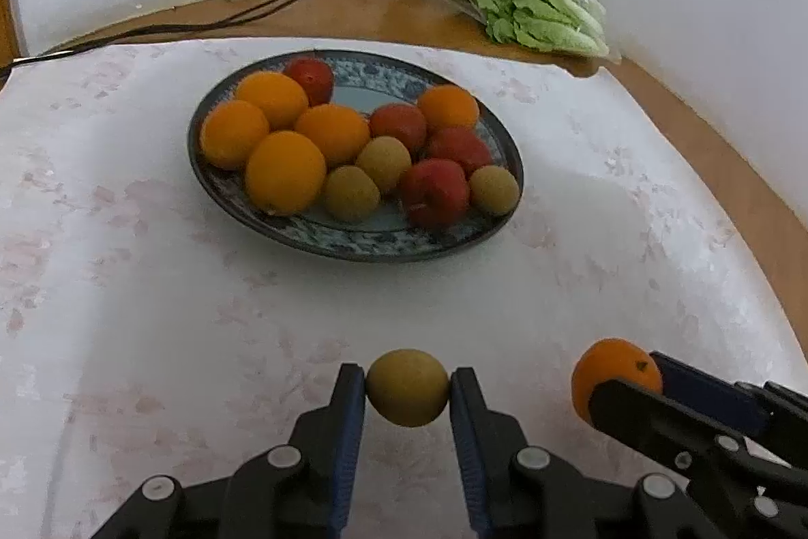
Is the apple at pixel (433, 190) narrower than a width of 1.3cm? No
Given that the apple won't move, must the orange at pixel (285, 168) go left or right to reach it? right
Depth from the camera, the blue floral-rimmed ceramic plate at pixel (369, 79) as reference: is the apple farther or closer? closer
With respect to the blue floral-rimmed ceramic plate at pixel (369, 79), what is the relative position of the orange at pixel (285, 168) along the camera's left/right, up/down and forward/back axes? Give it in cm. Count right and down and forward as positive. -2.4, 8.5, -9.8
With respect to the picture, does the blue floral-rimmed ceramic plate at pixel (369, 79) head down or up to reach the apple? down
